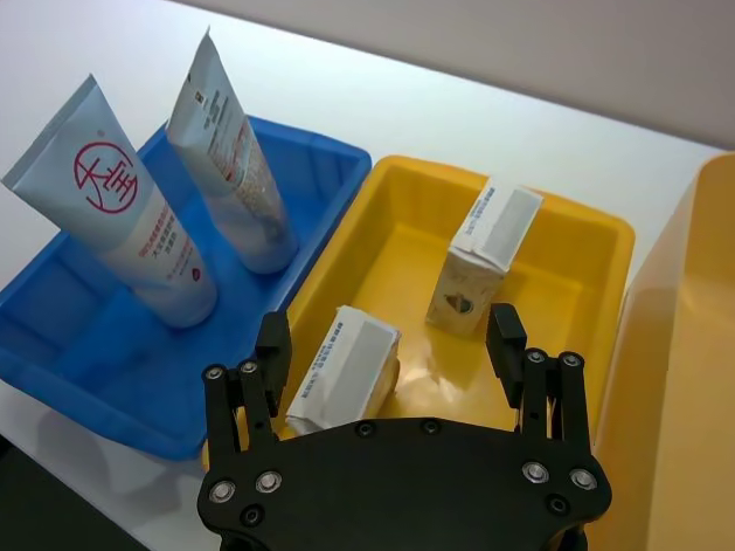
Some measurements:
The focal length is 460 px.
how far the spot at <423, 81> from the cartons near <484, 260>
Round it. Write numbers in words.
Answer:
Thirty centimetres.
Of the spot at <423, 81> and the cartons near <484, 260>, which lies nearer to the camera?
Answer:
The cartons near <484, 260>.
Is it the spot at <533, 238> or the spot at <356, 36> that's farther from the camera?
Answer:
The spot at <356, 36>.
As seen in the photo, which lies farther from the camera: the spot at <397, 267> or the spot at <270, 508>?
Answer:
The spot at <397, 267>.
